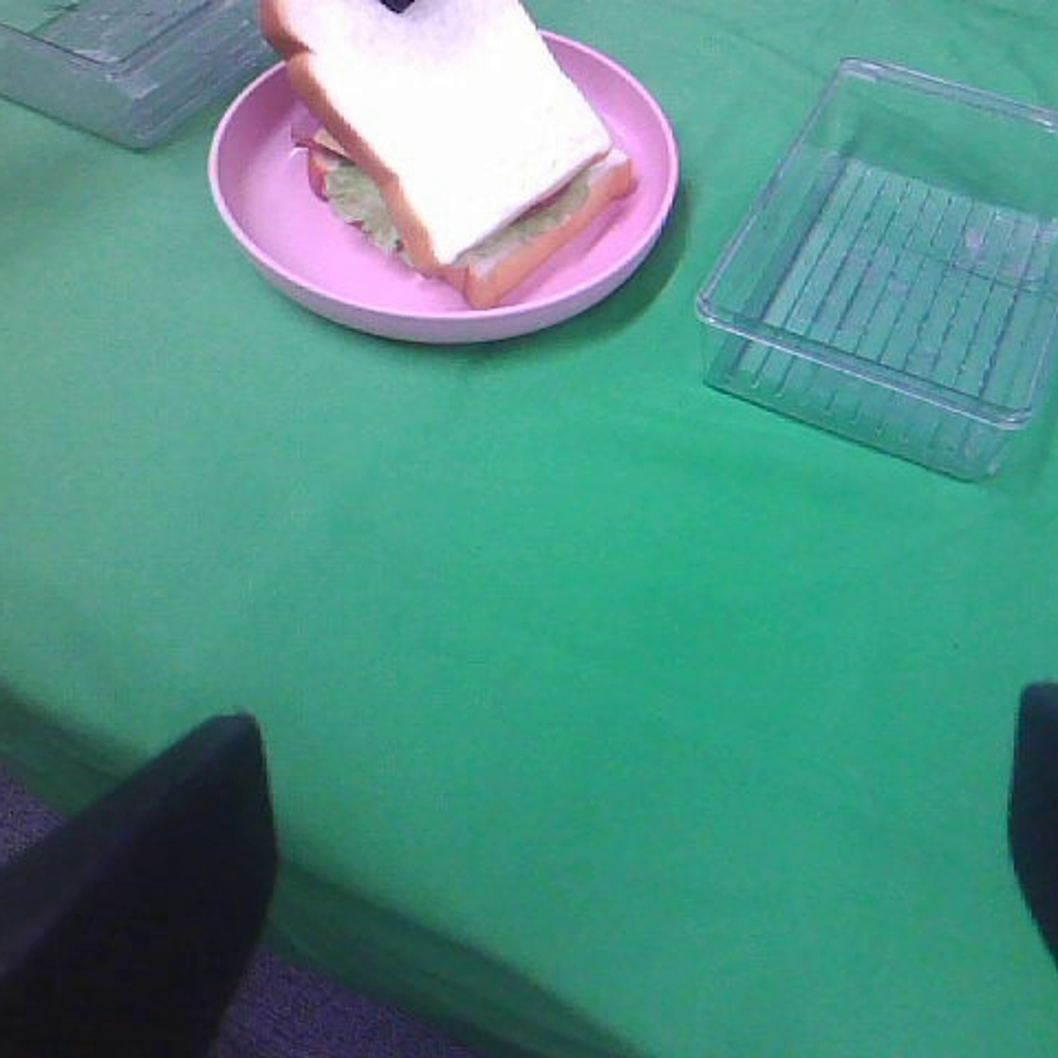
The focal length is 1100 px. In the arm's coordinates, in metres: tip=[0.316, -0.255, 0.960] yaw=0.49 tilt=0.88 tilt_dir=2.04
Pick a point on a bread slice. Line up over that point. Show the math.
Bread slice: pixel (446, 100)
Going straight down, the gripper lands at: (581, 993)
Error right in the image: about -0.063 m
Error up in the image: about 0.341 m
Image right, in the arm's axes = (cos(yaw), sin(yaw)) = (cos(0.49), sin(0.49)) = (0.882, 0.471)
Image up, in the arm's axes = (-sin(yaw), cos(yaw)) = (-0.471, 0.882)
Move = error right * image right + error up * image up = -0.063 * (0.882, 0.471) + 0.341 * (-0.471, 0.882) = (-0.216, 0.271) m
New position = tip + move = (0.316, -0.255) + (-0.216, 0.271) = (0.100, 0.016) m
Distance to move = sqrt((-0.216)^2 + 0.271^2) = 0.347 m
Lined up to begin with (within 0.02 m)? 0.347 >= 0.02, so no
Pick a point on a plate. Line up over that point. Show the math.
Plate: pixel (296, 241)
Going straight down, the gripper lands at: (581, 993)
Error right in the image: about -0.130 m
Error up in the image: about 0.304 m
Image right, in the arm's axes = (cos(yaw), sin(yaw)) = (cos(0.49), sin(0.49)) = (0.882, 0.471)
Image up, in the arm's axes = (-sin(yaw), cos(yaw)) = (-0.471, 0.882)
Move = error right * image right + error up * image up = -0.130 * (0.882, 0.471) + 0.304 * (-0.471, 0.882) = (-0.258, 0.207) m
New position = tip + move = (0.316, -0.255) + (-0.258, 0.207) = (0.058, -0.048) m
Distance to move = sqrt((-0.258)^2 + 0.207^2) = 0.331 m
Lined up to begin with (within 0.02 m)? 0.331 >= 0.02, so no
